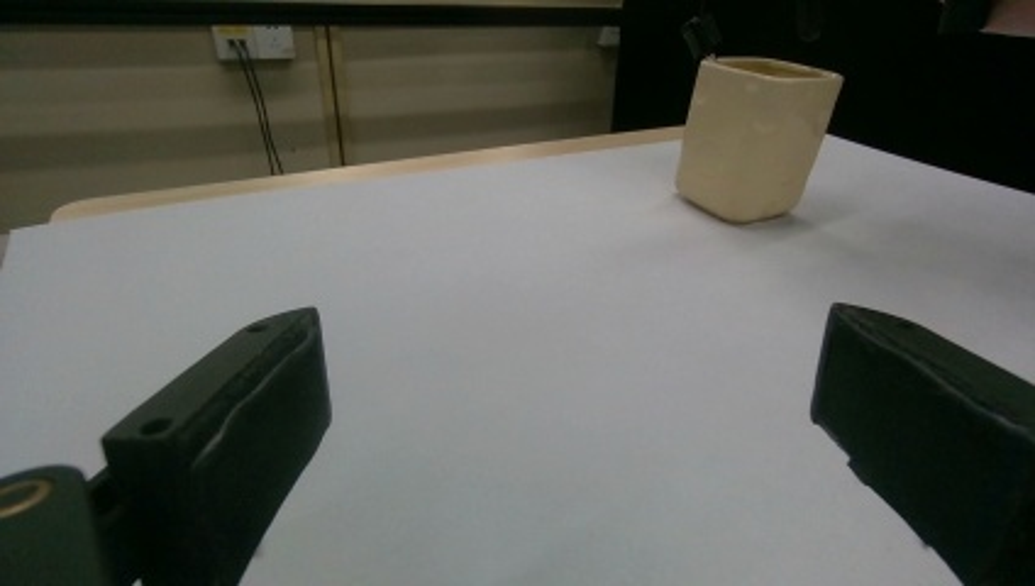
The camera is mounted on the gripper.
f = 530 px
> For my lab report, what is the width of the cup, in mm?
97
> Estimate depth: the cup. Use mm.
370
